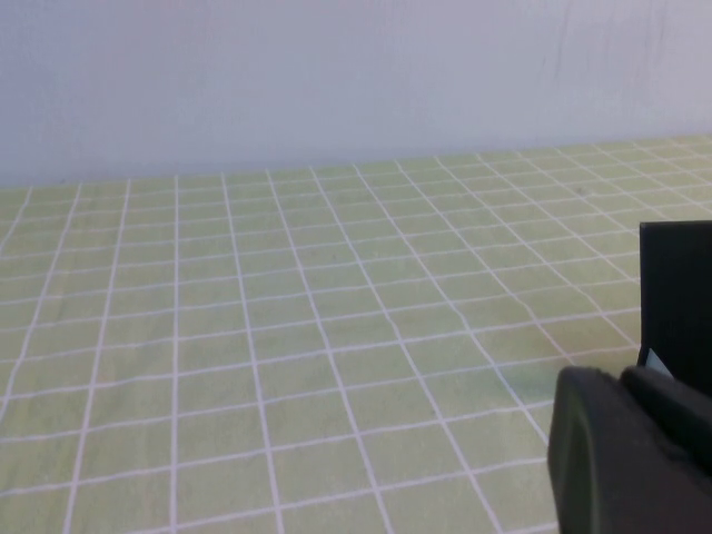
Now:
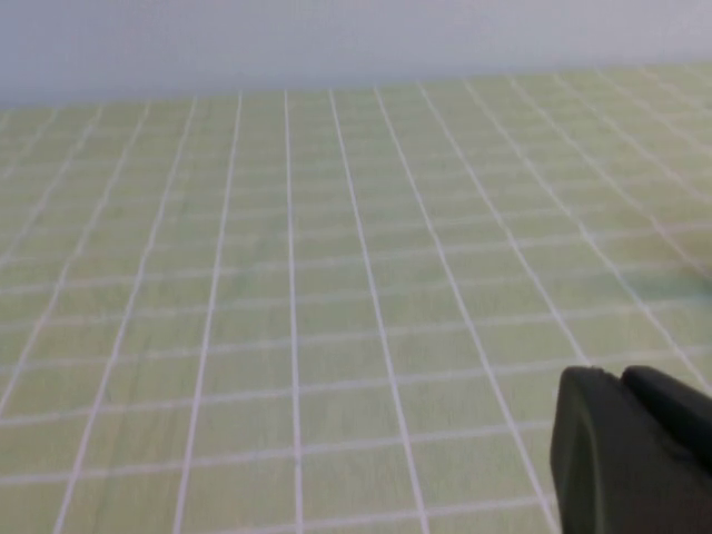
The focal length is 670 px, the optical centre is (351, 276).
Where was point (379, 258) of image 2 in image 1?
[268, 363]
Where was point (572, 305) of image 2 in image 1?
[456, 408]
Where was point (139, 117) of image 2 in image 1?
[18, 206]
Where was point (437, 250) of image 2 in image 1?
[326, 351]
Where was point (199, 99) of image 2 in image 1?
[85, 185]
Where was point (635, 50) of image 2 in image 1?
[512, 137]
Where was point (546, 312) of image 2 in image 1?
[432, 416]
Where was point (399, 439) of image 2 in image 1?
out of view
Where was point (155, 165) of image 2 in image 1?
[32, 261]
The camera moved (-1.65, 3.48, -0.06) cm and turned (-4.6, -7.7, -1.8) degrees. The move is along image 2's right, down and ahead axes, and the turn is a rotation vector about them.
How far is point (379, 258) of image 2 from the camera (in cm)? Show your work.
In image 1: (268, 363)
Lens distortion: small
With the camera's turn undone = (268, 363) rotated by (4.6, 7.7, 1.8) degrees = (357, 307)
Disparity in y = 307 − 258 = 49 px
Pixels from centre = 307 − 276 = 31 px
Depth = (focal length × move down − pixels from centre × move ahead) ÷ disparity = (670 × 3.48 − 31 × (-0.06)) ÷ 49 = (2331.6 − (-1.86)) ÷ 49 = 2333.46 ÷ 49 = 47.6 cm
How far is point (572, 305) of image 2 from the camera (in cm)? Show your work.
In image 1: (456, 408)
Lens distortion: small
With the camera's turn undone = (456, 408) rotated by (4.6, 7.7, 1.8) degrees = (545, 361)
Disparity in y = 361 − 305 = 56 px
Pixels from centre = 361 − 276 = 85 px
Depth = (focal length × move down − pixels from centre × move ahead) ÷ disparity = (670 × 3.48 − 85 × (-0.06)) ÷ 56 = (2331.6 − (-5.1)) ÷ 56 = 2336.7 ÷ 56 = 41.7 cm
